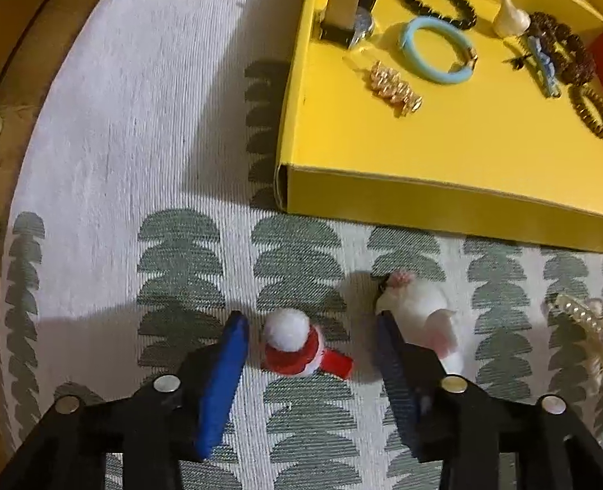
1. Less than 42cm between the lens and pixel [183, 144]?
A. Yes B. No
A. Yes
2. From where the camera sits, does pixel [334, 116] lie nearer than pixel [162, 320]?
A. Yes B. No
B. No
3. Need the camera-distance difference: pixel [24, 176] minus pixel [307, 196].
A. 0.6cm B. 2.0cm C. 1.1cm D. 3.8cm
D. 3.8cm
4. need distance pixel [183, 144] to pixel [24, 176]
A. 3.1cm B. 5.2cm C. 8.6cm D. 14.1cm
D. 14.1cm
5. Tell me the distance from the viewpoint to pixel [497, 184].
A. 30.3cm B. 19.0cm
B. 19.0cm
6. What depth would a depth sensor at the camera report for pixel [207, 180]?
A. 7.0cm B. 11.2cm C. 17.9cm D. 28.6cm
C. 17.9cm
